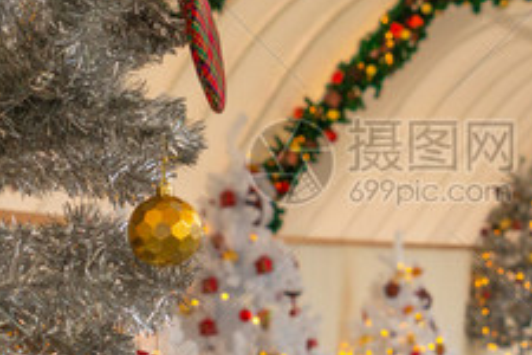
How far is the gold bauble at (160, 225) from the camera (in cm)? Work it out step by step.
Endpoints: (161, 191), (161, 267)
Physical size ≈ 13.3 cm
Size in pixels = 267 - 191 = 76 px
Focal length ≈ 1330 px
Depth = focal length × physical size / size in pixels = 1330 × 13.3 / 76 = 232.8 cm
